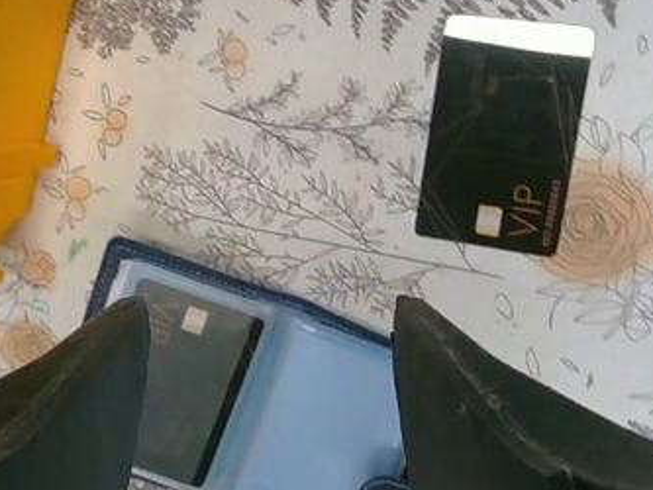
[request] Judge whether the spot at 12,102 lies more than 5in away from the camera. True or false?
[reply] true
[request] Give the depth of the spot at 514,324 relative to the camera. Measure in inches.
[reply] around 11.9in
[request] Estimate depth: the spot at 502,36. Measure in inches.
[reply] around 11.2in
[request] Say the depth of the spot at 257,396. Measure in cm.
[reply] around 31.9cm
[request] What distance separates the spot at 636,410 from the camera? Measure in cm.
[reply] around 29.8cm
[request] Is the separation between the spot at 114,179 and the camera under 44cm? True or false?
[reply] true
